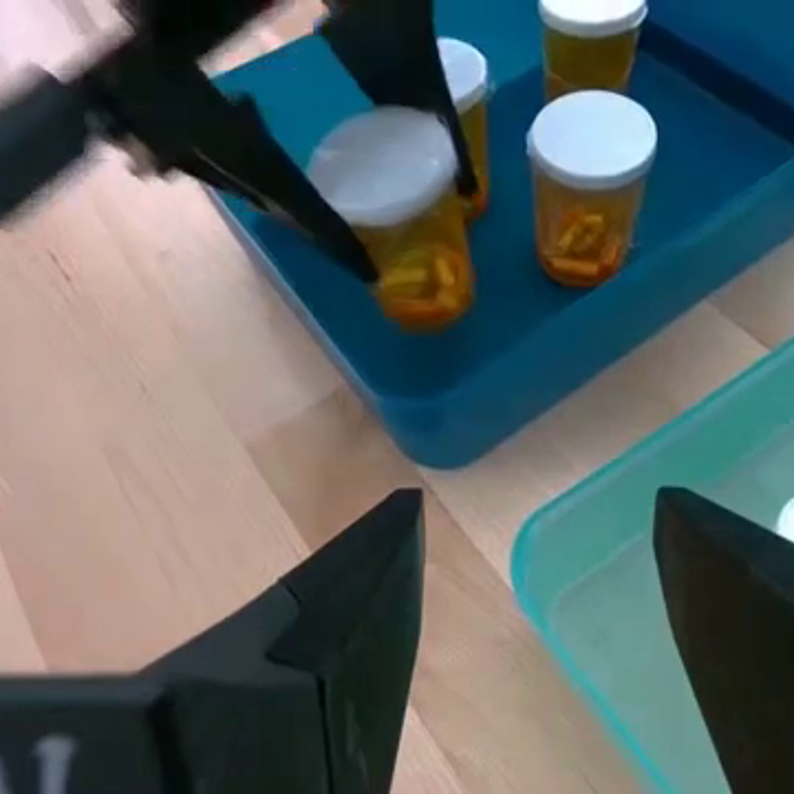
Prompt: How much left-right adjustment before the fingers are lined up with the blue tray at (777, 80), in millimeters? Roughly is fine.
Response: Roughly 132 mm right for the blue tray at (777, 80).

Prompt: Tool tip moves 600 mm along its heading. Still short of the blue tray at (777, 80) afterwards? Return a boolean.
Response: false

Prompt: To aim at the blue tray at (777, 80), must I shift up or down in what my camera sees?
Response: The gripper should go up.

